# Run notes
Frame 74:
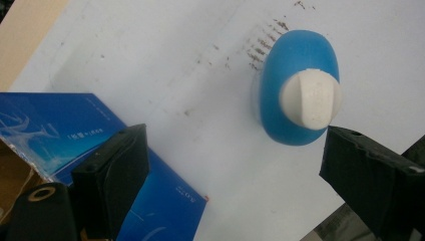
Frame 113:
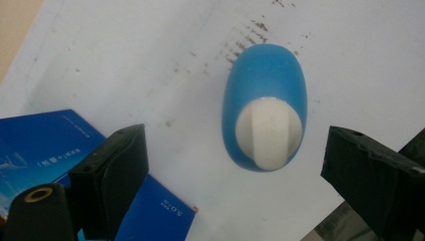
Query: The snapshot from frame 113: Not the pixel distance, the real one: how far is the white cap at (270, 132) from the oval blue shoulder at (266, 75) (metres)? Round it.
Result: 0.04
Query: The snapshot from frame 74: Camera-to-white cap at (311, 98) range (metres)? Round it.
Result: 0.11
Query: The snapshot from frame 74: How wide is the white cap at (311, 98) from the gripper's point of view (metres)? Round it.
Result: 0.03
